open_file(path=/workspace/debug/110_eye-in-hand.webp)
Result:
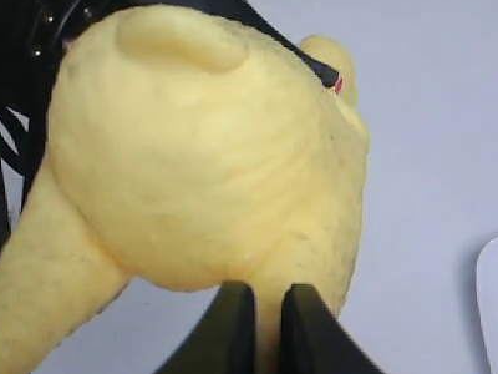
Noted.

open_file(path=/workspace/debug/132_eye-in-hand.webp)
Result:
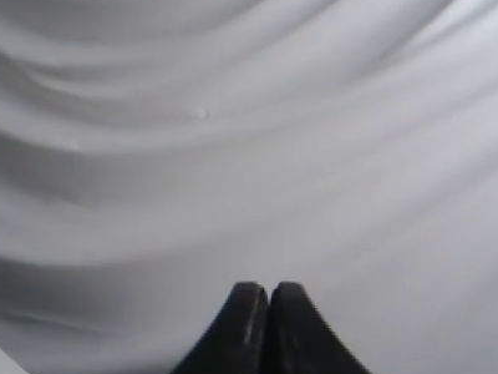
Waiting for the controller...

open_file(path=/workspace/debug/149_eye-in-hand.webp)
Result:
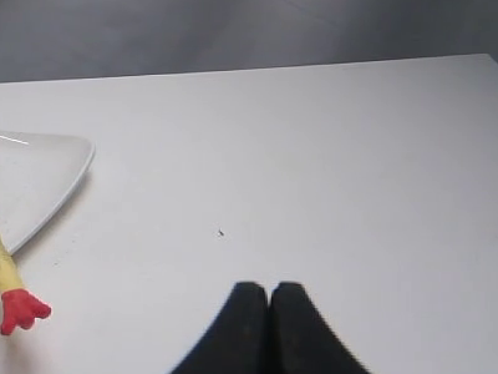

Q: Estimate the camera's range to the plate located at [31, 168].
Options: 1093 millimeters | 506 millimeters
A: 506 millimeters
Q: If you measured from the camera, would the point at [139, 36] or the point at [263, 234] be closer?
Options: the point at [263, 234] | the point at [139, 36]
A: the point at [263, 234]
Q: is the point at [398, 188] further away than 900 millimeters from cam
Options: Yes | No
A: No
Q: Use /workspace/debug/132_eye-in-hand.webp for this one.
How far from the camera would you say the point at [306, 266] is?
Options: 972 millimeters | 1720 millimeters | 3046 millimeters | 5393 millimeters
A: 972 millimeters
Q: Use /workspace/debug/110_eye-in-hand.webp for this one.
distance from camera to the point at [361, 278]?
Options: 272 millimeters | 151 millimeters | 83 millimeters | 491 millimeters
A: 491 millimeters
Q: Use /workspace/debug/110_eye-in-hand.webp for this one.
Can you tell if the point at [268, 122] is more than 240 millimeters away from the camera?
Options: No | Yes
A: No
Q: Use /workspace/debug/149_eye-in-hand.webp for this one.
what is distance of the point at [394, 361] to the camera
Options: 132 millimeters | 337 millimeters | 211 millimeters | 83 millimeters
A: 337 millimeters
